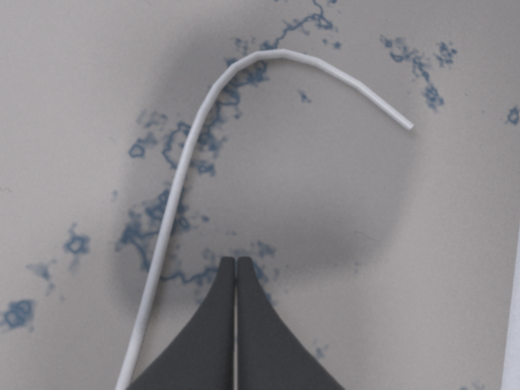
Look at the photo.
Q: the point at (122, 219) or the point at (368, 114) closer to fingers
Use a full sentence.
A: Given the point at (122, 219) and the point at (368, 114), the closer one to the gripper is the point at (122, 219).
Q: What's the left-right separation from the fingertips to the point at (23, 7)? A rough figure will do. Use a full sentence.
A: Seen from the wrist camera, the point at (23, 7) is offset from the fingertips by 76 mm to the left.
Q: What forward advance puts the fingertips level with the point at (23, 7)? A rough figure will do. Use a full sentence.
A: Along the gripper's pointing direction, the point at (23, 7) lies ahead of the fingertips by 46 mm.
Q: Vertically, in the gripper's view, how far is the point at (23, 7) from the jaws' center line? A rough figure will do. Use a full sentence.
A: In the end effector's frame, the point at (23, 7)'s up/down displacement from the approach line is 78 mm up.
